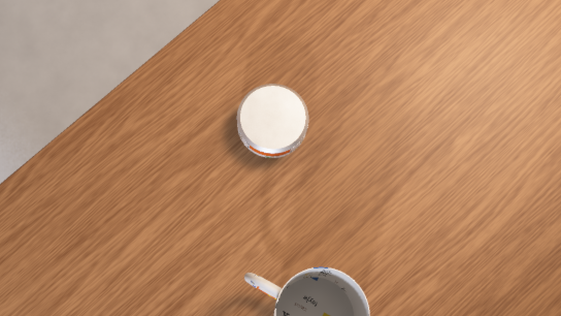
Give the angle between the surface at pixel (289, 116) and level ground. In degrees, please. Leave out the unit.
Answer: 0
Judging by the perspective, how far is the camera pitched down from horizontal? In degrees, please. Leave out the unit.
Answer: 78
